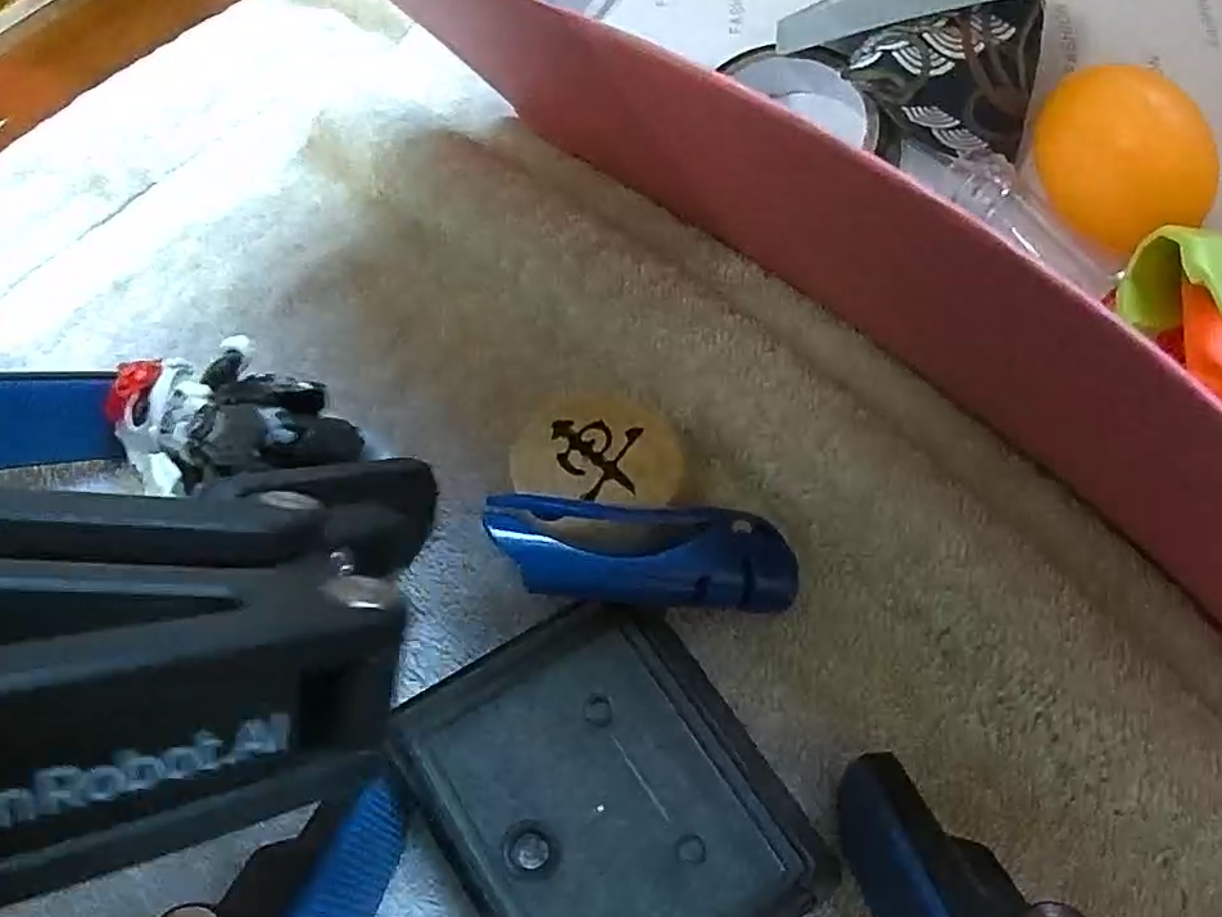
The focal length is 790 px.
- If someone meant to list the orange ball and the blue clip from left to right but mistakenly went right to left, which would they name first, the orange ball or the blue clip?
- the orange ball
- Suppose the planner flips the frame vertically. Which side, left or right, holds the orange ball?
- right
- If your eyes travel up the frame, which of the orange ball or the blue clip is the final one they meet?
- the orange ball
